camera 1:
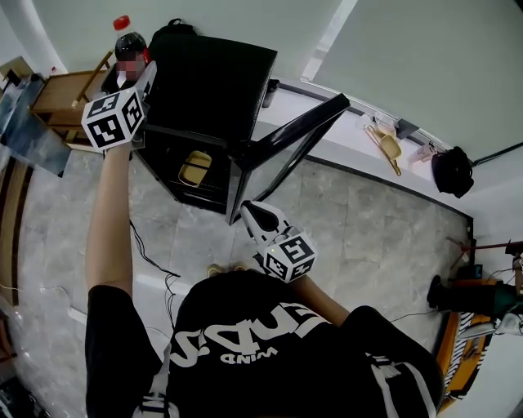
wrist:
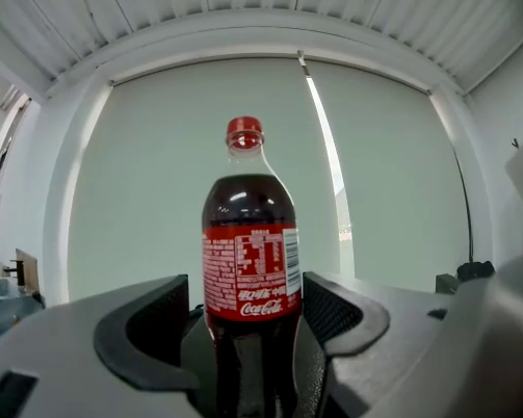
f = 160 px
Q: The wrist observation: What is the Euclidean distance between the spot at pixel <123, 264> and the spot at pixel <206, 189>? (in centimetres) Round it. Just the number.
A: 65
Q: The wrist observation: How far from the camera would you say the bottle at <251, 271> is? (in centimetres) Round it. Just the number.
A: 9
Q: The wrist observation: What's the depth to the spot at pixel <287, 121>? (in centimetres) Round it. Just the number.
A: 90
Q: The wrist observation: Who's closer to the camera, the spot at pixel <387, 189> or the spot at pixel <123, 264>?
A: spot at pixel <123, 264>
